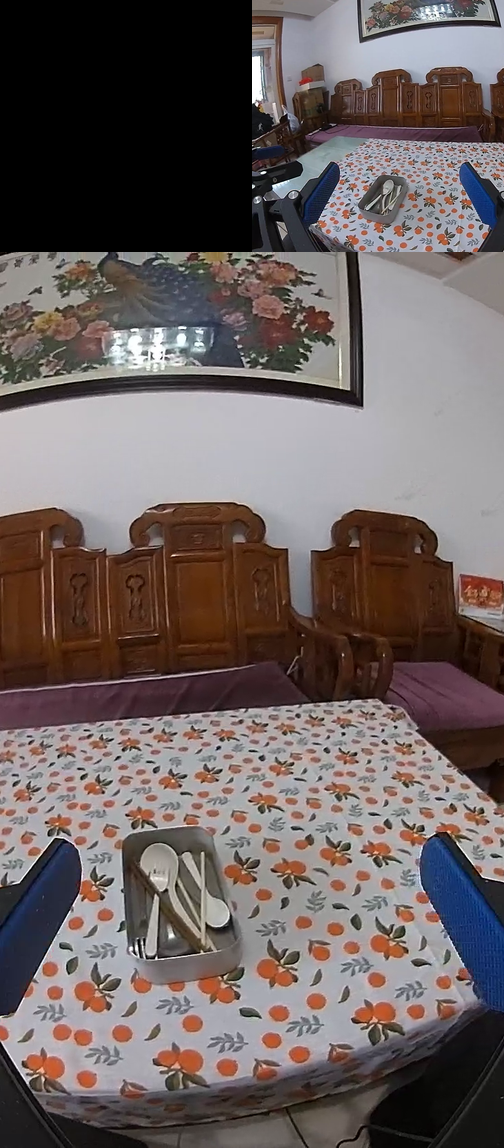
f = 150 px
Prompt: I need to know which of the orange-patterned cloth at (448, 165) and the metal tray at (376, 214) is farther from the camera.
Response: the orange-patterned cloth

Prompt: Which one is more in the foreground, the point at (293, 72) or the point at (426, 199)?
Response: the point at (426, 199)

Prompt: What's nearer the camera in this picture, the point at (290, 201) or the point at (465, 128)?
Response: the point at (290, 201)

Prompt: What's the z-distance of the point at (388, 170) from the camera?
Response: about 72.2 cm

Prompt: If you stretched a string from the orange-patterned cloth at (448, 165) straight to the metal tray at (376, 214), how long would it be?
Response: about 44.8 cm

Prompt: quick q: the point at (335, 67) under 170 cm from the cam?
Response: no

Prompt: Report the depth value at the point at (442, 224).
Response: about 35.8 cm

